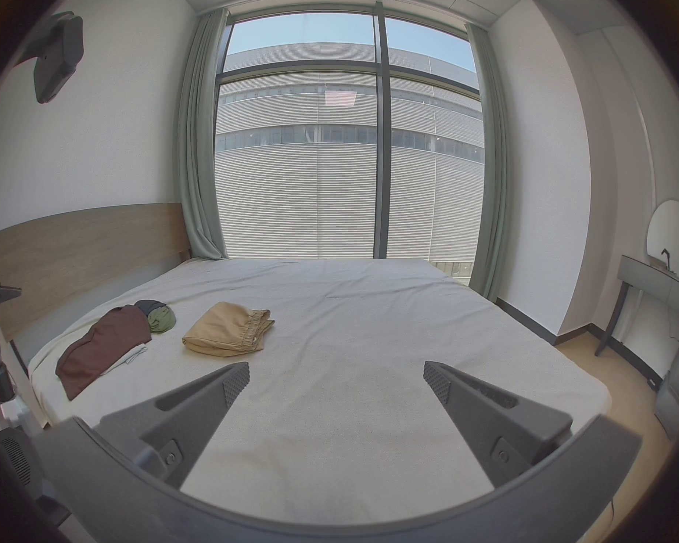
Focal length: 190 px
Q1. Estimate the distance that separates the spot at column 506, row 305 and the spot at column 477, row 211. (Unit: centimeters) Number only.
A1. 87.6

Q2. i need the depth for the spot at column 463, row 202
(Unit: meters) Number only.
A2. 1.444

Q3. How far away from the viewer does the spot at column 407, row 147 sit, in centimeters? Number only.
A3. 130.2

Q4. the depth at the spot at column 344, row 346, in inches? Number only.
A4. 20.4

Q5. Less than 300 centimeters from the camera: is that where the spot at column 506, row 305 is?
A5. yes

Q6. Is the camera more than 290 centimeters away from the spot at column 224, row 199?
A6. no

